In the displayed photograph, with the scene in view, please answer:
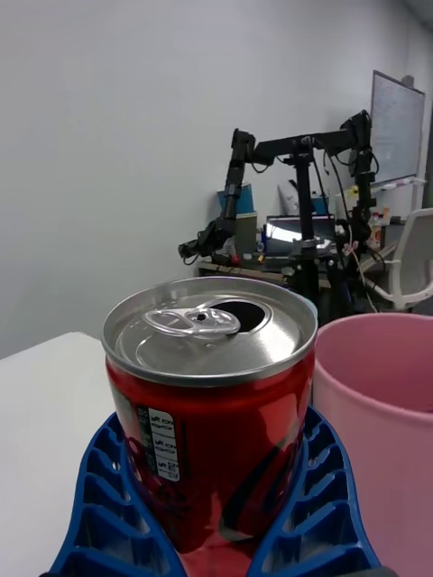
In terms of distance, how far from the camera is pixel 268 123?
7.494ft

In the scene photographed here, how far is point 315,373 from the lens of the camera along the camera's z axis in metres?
0.282

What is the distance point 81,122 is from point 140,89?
1.125 feet

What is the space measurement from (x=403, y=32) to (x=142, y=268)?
444.0 centimetres

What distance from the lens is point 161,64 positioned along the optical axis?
1.590 meters

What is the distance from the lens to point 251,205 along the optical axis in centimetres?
196.4

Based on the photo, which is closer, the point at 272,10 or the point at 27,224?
the point at 27,224

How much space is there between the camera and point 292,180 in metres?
2.599

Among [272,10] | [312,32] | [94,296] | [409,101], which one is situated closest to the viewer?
[94,296]

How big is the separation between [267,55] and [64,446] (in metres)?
2.422

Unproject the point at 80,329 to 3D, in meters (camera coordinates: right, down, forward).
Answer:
(-0.556, 0.161, 1.490)

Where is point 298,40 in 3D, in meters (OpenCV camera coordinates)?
(0.585, -1.725, 2.400)

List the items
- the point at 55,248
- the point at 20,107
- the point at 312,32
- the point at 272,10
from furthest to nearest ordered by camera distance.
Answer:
1. the point at 312,32
2. the point at 272,10
3. the point at 55,248
4. the point at 20,107

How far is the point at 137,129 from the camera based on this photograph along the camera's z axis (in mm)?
1551

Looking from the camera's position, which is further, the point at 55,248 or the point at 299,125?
the point at 299,125

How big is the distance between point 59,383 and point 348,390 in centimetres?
60.6

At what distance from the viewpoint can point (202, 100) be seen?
1818mm

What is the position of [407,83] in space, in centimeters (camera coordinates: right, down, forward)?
(242.7, -259.8, 436.6)

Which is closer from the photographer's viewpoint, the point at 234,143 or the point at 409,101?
the point at 234,143

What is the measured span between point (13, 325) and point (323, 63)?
9.336 ft

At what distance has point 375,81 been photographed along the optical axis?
9.376ft

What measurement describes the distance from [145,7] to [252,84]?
799 mm

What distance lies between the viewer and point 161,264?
5.827 feet
